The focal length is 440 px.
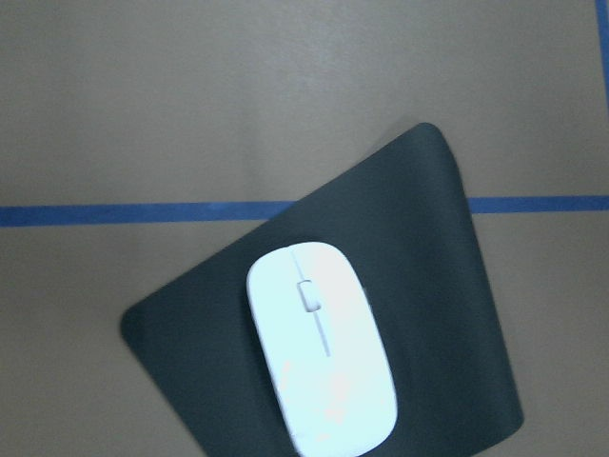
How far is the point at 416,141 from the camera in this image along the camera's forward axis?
0.878 feet

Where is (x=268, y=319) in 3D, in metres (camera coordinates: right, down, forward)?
(-0.019, 0.048, 0.236)

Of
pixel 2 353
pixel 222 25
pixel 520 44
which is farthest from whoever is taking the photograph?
pixel 520 44

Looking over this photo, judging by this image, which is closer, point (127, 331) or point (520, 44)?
point (127, 331)

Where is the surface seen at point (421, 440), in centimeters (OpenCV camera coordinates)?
(6.8, 12.2, 25.7)

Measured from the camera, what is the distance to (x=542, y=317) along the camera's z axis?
0.278 metres

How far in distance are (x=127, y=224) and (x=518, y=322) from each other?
239 mm

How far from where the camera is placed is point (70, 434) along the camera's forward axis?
22.8 centimetres

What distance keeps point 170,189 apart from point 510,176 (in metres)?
0.208

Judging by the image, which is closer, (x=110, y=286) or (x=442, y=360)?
(x=110, y=286)

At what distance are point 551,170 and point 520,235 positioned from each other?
0.049 m

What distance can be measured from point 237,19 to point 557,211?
0.761 ft

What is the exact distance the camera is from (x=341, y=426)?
0.241 meters

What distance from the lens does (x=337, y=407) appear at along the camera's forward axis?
240 millimetres

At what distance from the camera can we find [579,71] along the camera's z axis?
0.296 m

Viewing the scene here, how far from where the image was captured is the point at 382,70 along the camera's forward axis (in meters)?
0.270

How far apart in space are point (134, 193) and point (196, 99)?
0.207ft

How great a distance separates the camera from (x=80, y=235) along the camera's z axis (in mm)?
234

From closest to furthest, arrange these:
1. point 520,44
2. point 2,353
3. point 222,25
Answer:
point 2,353
point 222,25
point 520,44

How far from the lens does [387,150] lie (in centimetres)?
26.5

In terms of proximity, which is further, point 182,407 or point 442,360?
point 442,360

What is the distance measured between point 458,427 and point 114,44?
0.965ft

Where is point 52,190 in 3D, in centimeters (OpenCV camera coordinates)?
(-13.3, -2.1, 23.3)
